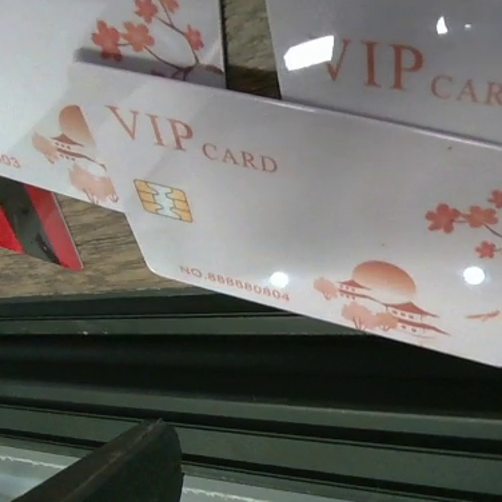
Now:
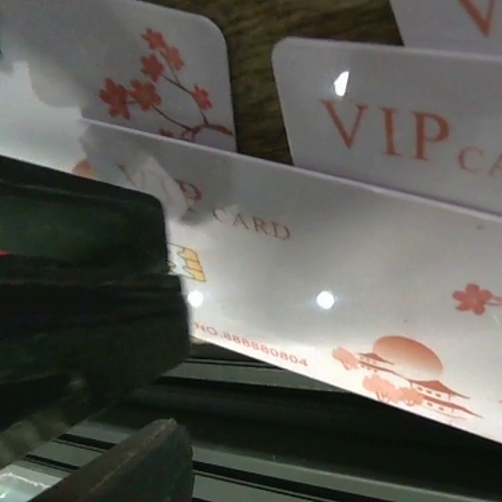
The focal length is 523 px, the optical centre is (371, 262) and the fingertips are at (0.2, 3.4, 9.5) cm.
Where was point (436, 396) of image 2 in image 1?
[409, 318]
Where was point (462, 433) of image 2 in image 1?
[432, 353]
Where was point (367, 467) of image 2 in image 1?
[345, 398]
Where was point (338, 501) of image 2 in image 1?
[316, 436]
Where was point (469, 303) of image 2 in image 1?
[439, 223]
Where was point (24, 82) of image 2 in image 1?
[14, 24]
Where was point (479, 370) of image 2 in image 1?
[448, 287]
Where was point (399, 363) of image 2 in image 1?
[376, 288]
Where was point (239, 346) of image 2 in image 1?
[223, 286]
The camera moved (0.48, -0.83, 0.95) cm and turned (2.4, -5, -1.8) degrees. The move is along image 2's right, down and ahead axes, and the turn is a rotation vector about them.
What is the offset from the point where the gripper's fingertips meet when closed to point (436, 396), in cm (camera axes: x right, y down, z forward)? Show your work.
Match in image 1: (409, 318)
Lens distortion: small
With the camera's turn undone = (409, 318) rotated by (-2.4, 5, 1.8) degrees = (453, 343)
Parallax in y = 343 - 396 = -53 px
Pixels from centre = 343 - 262 = 81 px
Depth = (focal length · move down - pixels from centre · move ahead) / parallax = (523 · (-0.83) - 81 · 0.95) / (-53) = (-434.09 - 76.95) / (-53) = -511.04 / (-53) = 9.6 cm
Right of the camera = (x - centre x) · depth / focal length = (436 - 371) · 9.6 / 523 = 1.2 cm
Down from the camera = (y - centre y) · depth / focal length = (396 - 262) · 9.6 / 523 = 2.5 cm
Offset = (right, down, depth) - fingertips = (1.2, 2.5, 9.6) - (0.2, 3.4, 9.5) = (1.0, -0.9, 0.1) cm
Between the fingers? maybe
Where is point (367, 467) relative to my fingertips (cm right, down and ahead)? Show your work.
Match in image 1: (345, 398)
Lens distortion: small
With the camera's turn undone = (345, 398) rotated by (-2.4, 5, 1.8) degrees = (386, 421)
Parallax in y = 421 - 467 = -46 px
Pixels from centre = 421 - 262 = 159 px
Depth = (focal length · move down - pixels from centre · move ahead) / parallax = (523 · (-0.83) - 159 · 0.95) / (-46) = (-434.09 - 151.05) / (-46) = -585.14 / (-46) = 12.7 cm
Right of the camera = (x - centre x) · depth / focal length = (367 - 371) · 12.7 / 523 = -0.1 cm
Down from the camera = (y - centre y) · depth / focal length = (467 - 262) · 12.7 / 523 = 5.0 cm
Offset = (right, down, depth) - fingertips = (-0.1, 5.0, 12.7) - (0.2, 3.4, 9.5) = (-0.3, 1.6, 3.2) cm
Between the fingers? no
